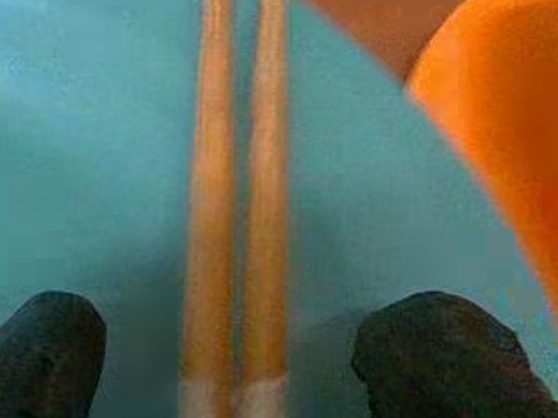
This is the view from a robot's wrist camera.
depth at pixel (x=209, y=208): 11.8 centimeters.
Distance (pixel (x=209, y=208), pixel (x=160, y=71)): 3.2 centimeters.
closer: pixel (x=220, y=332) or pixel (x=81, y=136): Pixel (x=220, y=332).
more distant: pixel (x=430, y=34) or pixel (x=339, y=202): Pixel (x=430, y=34).
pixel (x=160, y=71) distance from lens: 13.3 centimeters.
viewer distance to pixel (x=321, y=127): 12.5 centimeters.
